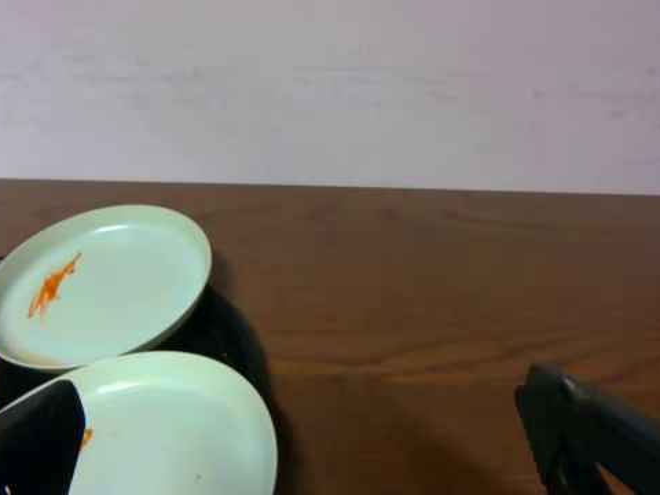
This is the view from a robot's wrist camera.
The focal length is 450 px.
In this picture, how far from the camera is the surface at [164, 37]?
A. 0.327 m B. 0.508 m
B
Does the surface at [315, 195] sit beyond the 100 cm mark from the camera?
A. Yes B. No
B
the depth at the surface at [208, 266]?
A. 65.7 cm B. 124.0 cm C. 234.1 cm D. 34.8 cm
D
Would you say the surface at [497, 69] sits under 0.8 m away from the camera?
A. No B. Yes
B
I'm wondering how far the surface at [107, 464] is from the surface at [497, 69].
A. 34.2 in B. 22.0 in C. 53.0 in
B
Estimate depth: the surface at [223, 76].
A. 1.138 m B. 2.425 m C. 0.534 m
C
